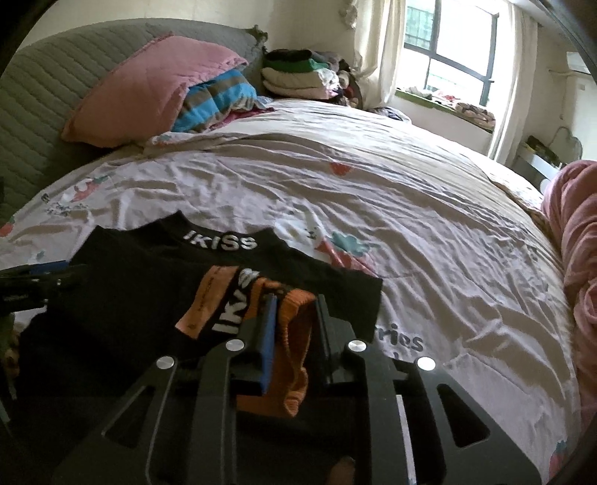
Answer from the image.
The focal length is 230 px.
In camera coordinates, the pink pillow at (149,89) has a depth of 42.4 centimeters.
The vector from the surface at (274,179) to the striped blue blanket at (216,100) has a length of 45.5 centimeters.
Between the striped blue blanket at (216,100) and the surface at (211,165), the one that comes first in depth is the surface at (211,165).
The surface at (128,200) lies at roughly 33.1 centimeters from the camera.
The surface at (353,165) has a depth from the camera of 49.3 centimeters.
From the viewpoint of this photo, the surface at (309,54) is 118.0 centimeters away.
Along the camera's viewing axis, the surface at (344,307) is 20.9 centimeters out.
